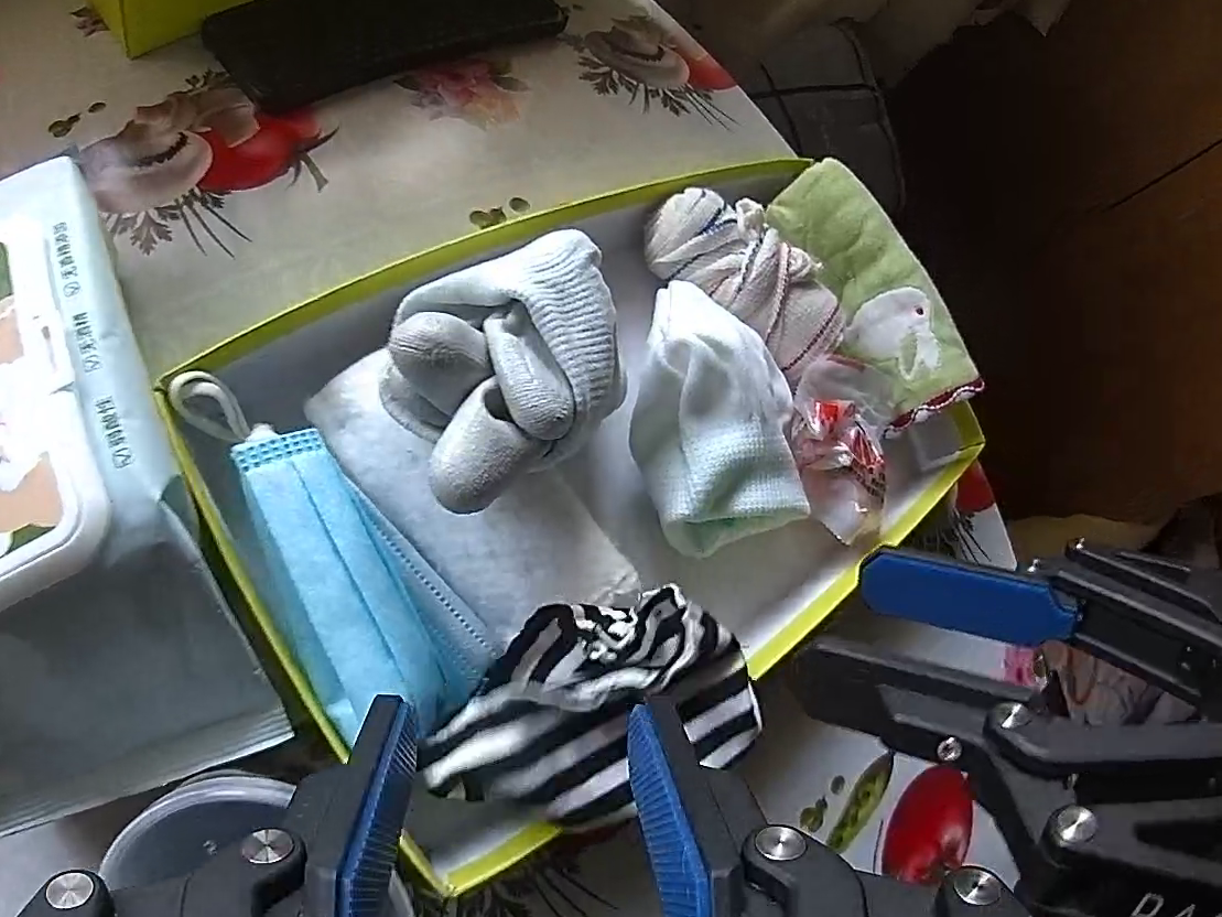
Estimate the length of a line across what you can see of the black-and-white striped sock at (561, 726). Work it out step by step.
True size ≈ 8.4 cm
Opposite edges: (434, 795), (732, 635)
Size in pixels = √((732 − 434)² + (795 − 635)²) = 338 px
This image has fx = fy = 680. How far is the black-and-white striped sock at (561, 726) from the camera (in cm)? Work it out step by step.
Depth = focal length × true size / size in pixels = 680 × 8.4 / 338 = 16.9 cm
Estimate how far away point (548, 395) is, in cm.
15.2
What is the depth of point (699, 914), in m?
0.071
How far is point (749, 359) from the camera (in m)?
0.192
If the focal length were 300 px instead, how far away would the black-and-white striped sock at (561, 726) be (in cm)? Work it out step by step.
Depth = focal length × true size / size in pixels = 300 × 8.4 / 338 = 7.5 cm
